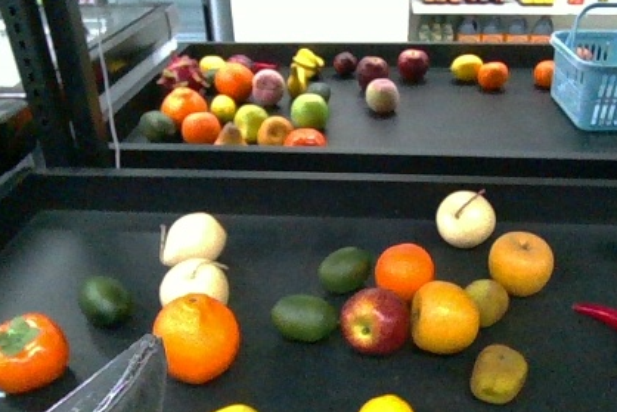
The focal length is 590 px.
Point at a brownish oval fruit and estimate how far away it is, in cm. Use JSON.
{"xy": [496, 371], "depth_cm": 63.5}
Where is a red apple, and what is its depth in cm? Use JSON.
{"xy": [374, 319], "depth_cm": 67.7}
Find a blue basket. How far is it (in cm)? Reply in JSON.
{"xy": [610, 77], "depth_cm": 129.7}
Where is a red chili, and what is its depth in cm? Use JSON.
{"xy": [616, 325], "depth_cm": 74.4}
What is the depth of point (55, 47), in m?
0.93
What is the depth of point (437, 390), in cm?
65.7
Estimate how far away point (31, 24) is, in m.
0.88
